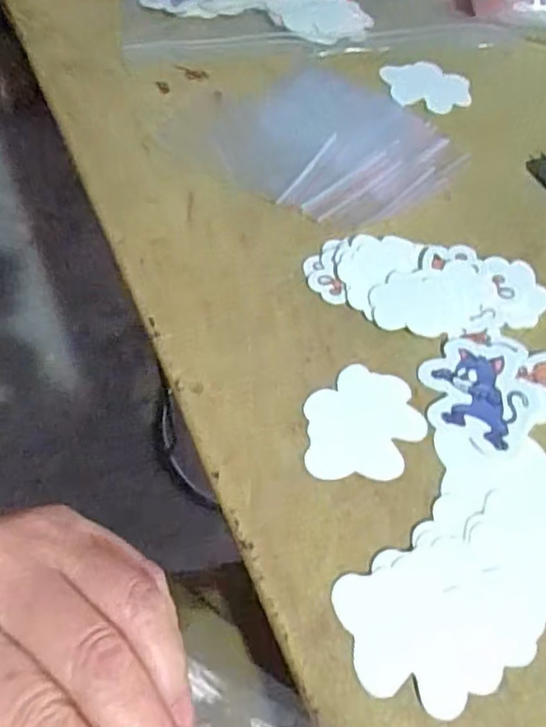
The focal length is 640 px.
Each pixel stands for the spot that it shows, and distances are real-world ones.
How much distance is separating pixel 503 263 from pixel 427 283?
0.153 ft

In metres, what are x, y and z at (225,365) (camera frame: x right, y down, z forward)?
(-0.024, 0.001, 0.320)

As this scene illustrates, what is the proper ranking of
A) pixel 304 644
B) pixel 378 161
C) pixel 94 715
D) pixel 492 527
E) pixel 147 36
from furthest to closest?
1. pixel 147 36
2. pixel 378 161
3. pixel 492 527
4. pixel 304 644
5. pixel 94 715

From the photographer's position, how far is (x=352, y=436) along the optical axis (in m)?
0.300

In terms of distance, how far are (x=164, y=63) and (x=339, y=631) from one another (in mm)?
384

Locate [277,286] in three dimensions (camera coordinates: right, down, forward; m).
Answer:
(0.002, -0.042, 0.347)

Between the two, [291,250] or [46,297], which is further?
[46,297]

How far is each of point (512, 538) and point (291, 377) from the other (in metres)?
0.121

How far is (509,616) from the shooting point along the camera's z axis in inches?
10.27

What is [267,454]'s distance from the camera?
11.60 inches

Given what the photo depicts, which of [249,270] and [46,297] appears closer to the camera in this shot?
[249,270]

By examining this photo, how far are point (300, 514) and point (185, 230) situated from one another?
18.2 centimetres

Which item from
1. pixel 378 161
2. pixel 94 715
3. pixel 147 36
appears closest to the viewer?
pixel 94 715

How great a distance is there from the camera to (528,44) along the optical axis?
47.8cm

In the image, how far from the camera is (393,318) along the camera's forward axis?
1.098 ft

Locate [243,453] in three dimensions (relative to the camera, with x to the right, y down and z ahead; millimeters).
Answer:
(-14, 41, 294)

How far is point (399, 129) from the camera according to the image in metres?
0.412

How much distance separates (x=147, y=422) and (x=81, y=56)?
77.5cm

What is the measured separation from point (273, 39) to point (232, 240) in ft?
0.640

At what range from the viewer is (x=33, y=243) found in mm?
1363

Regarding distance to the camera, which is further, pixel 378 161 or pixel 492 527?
pixel 378 161

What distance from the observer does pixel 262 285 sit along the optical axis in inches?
13.70

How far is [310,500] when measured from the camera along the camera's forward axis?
286 millimetres
